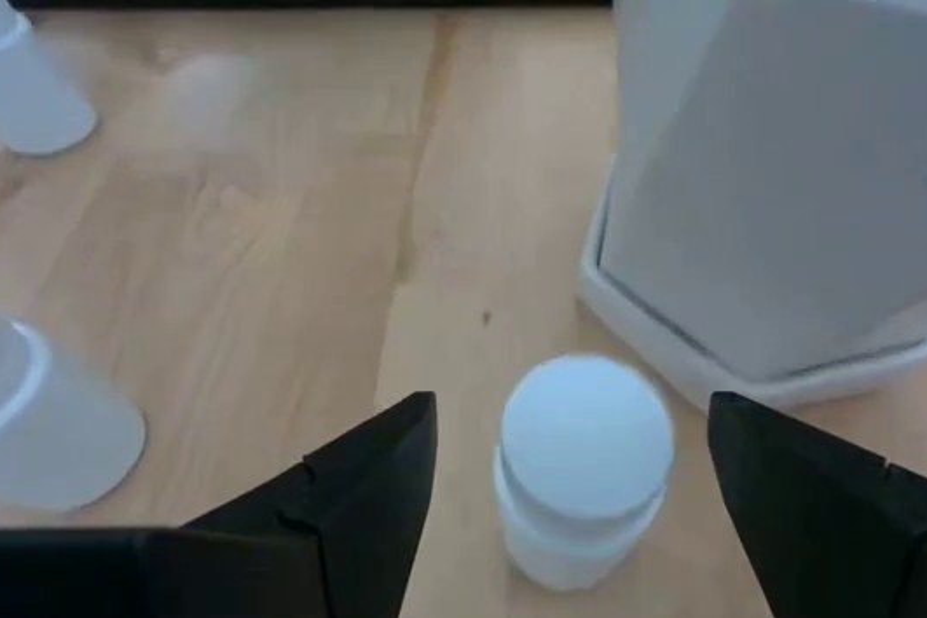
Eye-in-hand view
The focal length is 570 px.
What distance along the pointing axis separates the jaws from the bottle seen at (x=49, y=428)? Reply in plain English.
The forward offset of the bottle seen at (x=49, y=428) from the gripper's fingertips along the gripper's axis is 3.2 cm.
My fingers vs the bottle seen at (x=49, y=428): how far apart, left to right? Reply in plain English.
To be in line with the bottle seen at (x=49, y=428), the fingertips should slide 13.4 cm to the left.
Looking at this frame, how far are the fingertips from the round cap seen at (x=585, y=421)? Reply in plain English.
Distance from the claw tips to the round cap seen at (x=585, y=421) is estimated at 0.8 cm.
